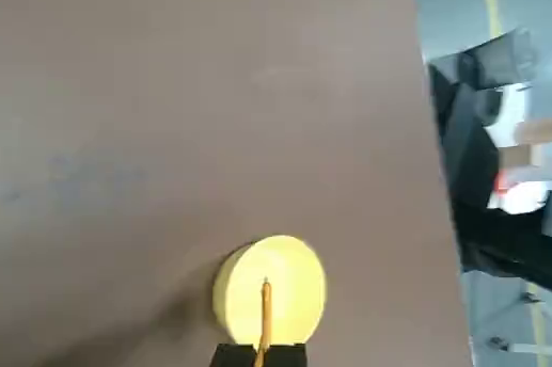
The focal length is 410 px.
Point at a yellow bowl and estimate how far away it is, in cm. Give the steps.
Location: (283, 259)
Edge pixels: (212, 298), (325, 285)
Apparent span = sqrt((325 - 212)^2 + (298 - 285)^2) = 114 px
Actual span: about 11.6 cm
Distance from the camera = focal length * actual span / apparent span = 410 * 11.6 / 114 = 41.7 cm
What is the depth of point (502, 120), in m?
2.00
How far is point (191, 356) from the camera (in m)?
0.39
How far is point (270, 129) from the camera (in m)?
0.44
